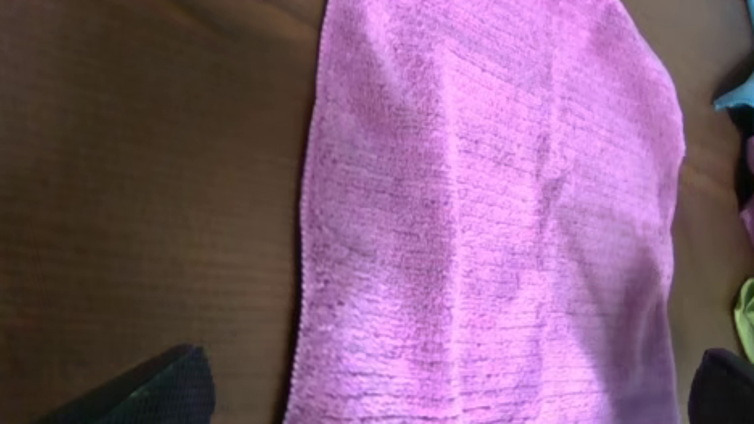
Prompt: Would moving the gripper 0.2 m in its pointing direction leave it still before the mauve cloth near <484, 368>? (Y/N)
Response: N

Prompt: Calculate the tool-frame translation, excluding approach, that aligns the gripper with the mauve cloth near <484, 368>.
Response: Right by 0.019 m and down by 0.121 m

